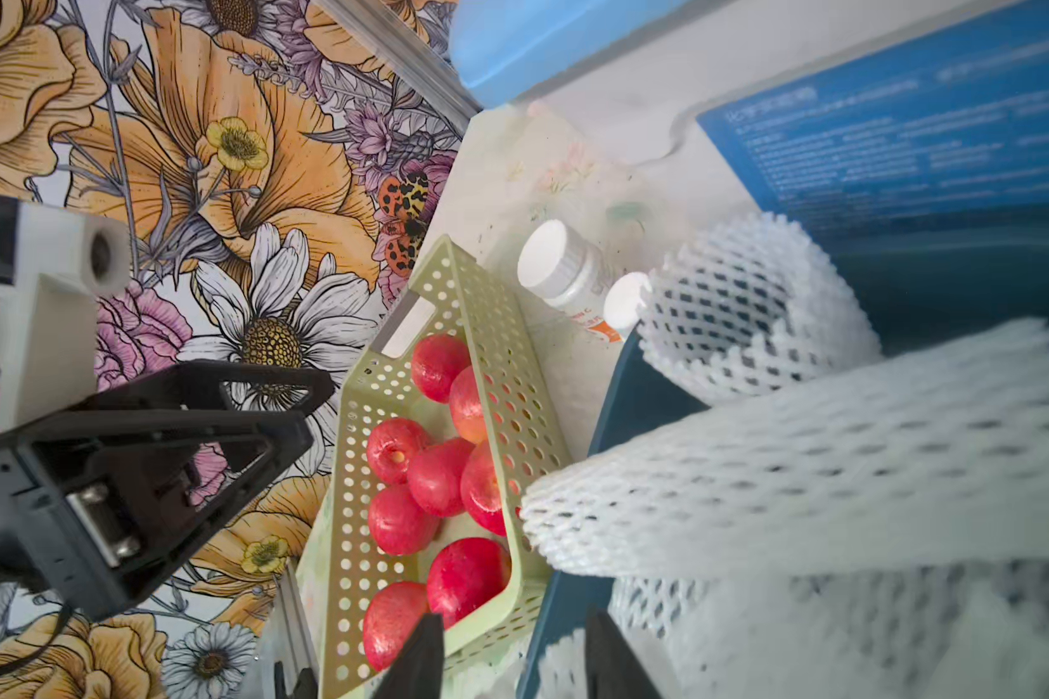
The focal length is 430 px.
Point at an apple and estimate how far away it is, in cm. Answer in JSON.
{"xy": [442, 355], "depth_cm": 38.3}
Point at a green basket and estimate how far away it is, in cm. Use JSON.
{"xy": [476, 312], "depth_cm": 31.9}
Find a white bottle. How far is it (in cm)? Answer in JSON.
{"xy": [565, 272], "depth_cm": 24.5}
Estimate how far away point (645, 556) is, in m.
0.138
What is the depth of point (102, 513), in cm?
15.2
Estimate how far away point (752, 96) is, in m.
0.129
